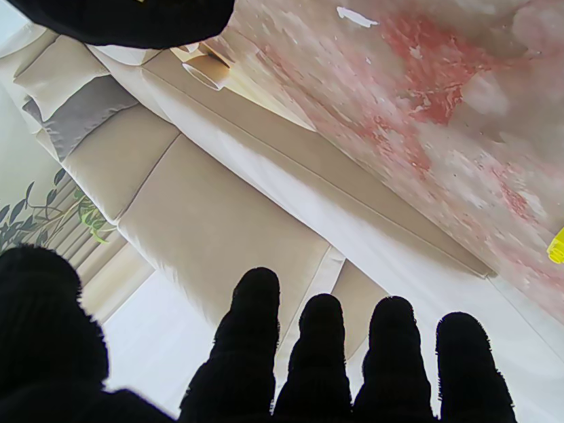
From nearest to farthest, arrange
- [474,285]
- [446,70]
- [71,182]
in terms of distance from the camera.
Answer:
[446,70] → [474,285] → [71,182]

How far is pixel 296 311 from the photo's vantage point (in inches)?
21.80

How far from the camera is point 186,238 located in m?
0.631

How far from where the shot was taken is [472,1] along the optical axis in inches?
6.74

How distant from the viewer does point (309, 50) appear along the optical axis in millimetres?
361

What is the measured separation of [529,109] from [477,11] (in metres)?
0.062

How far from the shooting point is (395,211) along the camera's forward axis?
0.549 m

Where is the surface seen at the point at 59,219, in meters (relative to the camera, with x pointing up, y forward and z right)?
(-0.016, 0.708, -0.418)

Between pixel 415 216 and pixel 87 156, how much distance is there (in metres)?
0.624

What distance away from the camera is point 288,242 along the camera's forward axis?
58.9 cm

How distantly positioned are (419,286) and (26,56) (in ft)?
3.380

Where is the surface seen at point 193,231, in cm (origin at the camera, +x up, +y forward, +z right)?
(-3.5, 63.3, -14.9)

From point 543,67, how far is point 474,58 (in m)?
0.039

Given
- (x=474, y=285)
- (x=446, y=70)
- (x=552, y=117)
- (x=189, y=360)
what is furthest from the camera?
(x=189, y=360)

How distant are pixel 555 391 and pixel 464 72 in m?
0.425

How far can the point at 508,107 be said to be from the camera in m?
0.208

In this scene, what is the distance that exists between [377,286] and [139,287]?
39.6cm

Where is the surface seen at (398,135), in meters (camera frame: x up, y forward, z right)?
(0.074, 0.360, 0.114)

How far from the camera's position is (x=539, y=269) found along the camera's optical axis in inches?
13.92

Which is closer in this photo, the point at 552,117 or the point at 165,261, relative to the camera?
the point at 552,117

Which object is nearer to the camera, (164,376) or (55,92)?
(164,376)

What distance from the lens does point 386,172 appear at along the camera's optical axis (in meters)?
0.486

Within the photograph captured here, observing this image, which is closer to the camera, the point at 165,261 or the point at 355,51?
the point at 355,51
